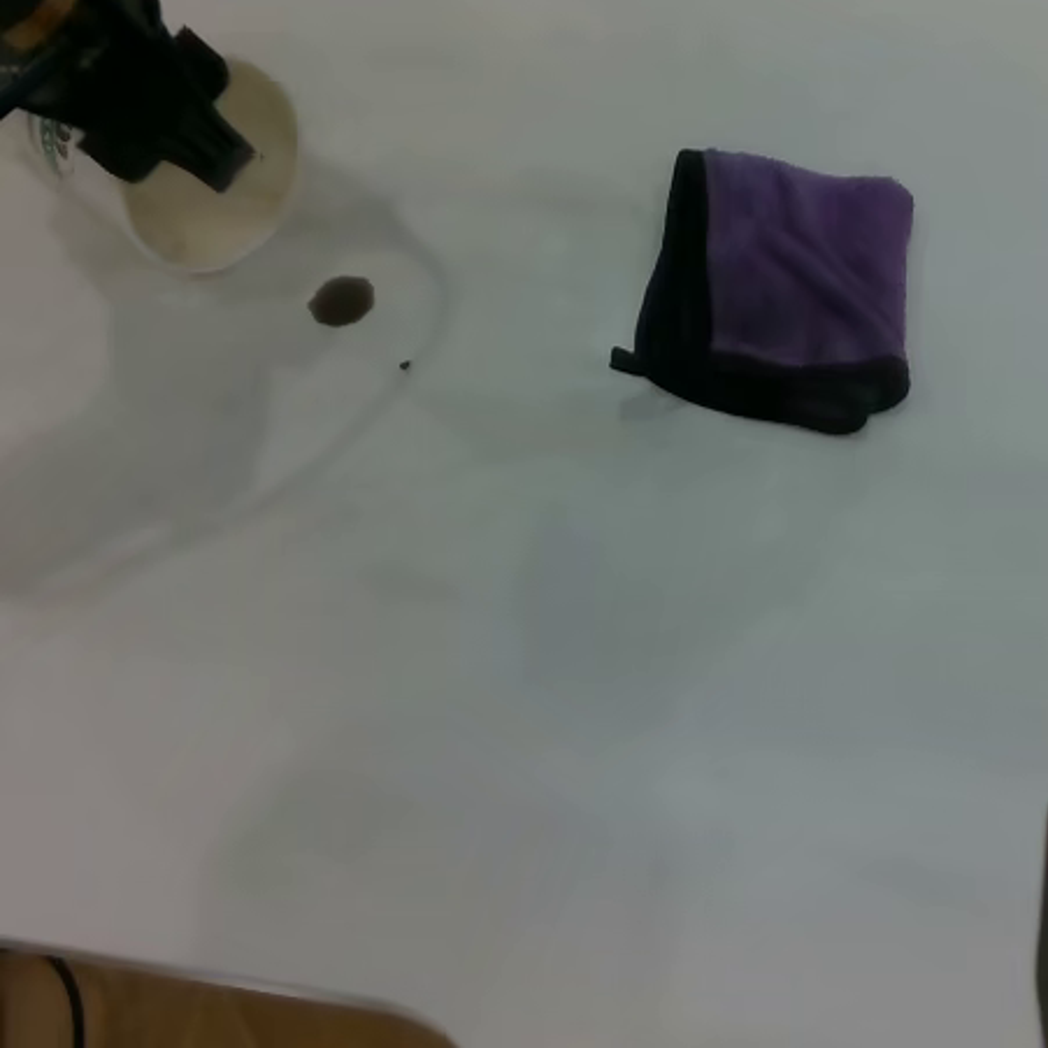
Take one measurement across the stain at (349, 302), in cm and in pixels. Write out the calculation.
Actual span ≈ 2.6 cm
Opposite edges: (310, 302), (372, 302)
Span in pixels = 372 - 310 = 62 px
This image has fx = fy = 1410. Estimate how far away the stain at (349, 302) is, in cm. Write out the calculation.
Depth = focal length · actual span / span in pixels = 1410 · 2.6 / 62 = 59.1 cm
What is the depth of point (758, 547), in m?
0.54
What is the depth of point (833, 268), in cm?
59.0
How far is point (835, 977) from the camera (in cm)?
45.5
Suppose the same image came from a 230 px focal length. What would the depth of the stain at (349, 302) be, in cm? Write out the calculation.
Depth = focal length · actual span / span in pixels = 230 · 2.6 / 62 = 9.6 cm
